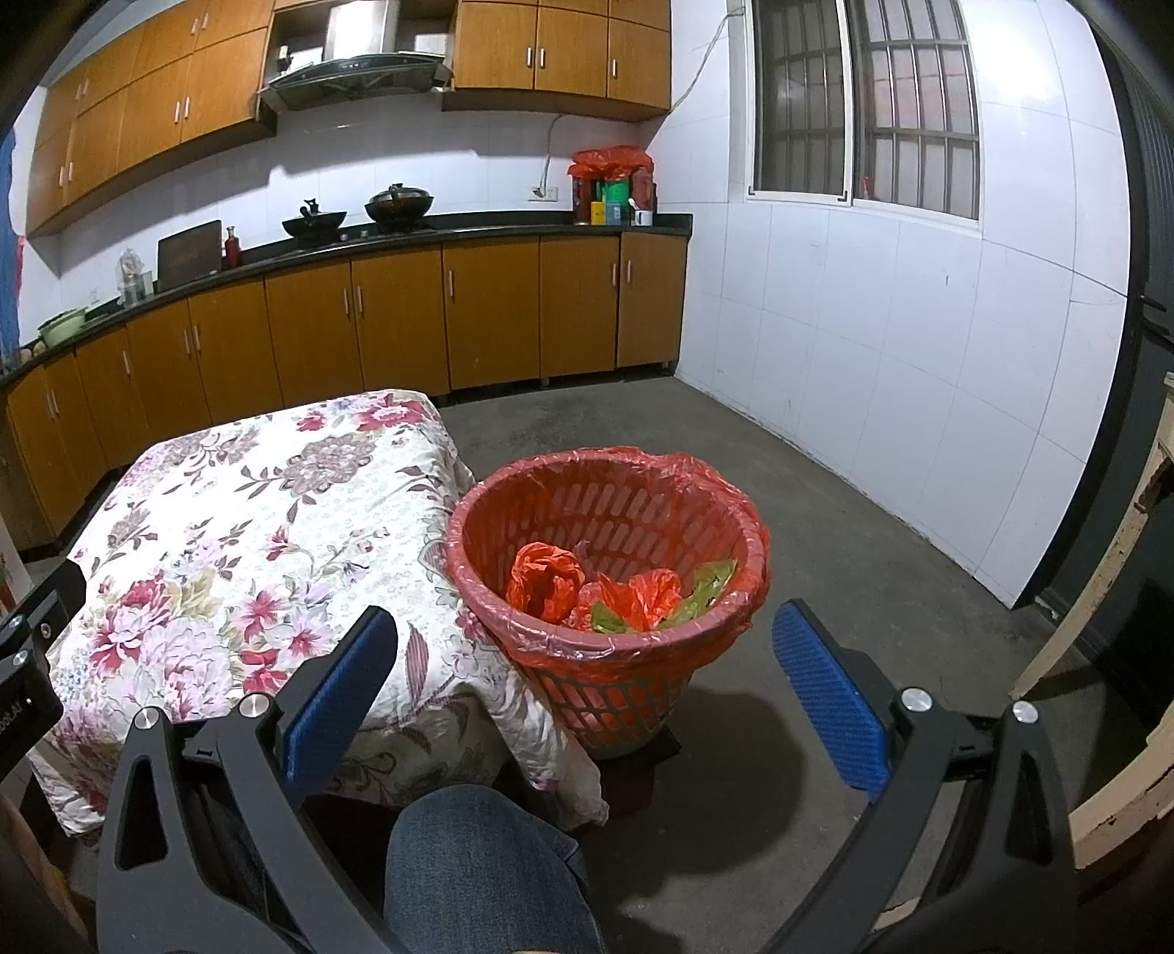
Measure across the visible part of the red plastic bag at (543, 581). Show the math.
Physical size ~ 7.4 cm
Edges: (510, 570), (578, 594)
Size in the image = sqrt((578 - 510)**2 + (594 - 570)**2) = 72 px
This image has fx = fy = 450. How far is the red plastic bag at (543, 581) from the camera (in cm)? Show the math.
Distance from the camera = focal length * physical size / size in the image = 450 * 7.4 / 72 = 46.2 cm
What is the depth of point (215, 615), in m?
0.269
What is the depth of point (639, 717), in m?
0.369
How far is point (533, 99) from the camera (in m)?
1.639
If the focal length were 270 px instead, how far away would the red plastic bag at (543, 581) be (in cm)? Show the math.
Distance from the camera = focal length * physical size / size in the image = 270 * 7.4 / 72 = 27.8 cm
